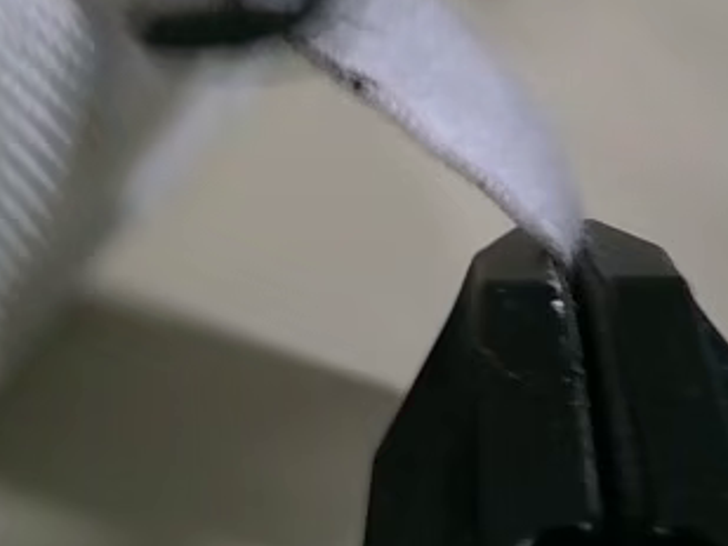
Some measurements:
Input: dist point (269, 377) to point (611, 365) (centimeters)?
Output: 6.2
Input: Point (48, 488) and point (429, 5): which of them is farther from the lens?
Output: point (48, 488)
Input: Please determine whether point (196, 535) is closer to the camera than point (585, 229). Yes or no?
Output: no
